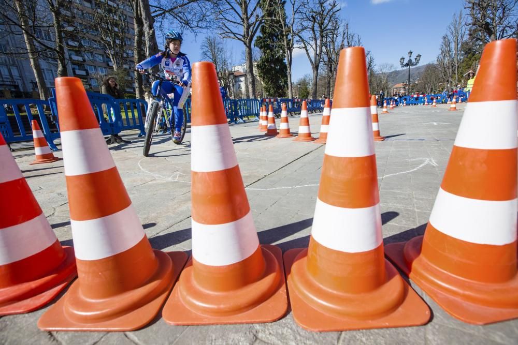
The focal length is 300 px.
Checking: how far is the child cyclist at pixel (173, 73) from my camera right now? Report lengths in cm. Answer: Around 329 cm.
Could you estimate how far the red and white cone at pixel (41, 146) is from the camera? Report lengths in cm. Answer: It's 333 cm away.
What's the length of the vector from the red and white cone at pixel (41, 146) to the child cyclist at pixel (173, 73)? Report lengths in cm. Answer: Best guess: 170 cm.
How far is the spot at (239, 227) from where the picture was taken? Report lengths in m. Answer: 1.06 m, roughly.
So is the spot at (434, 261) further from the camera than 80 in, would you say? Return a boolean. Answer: false
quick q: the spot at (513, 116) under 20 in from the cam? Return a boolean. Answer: false
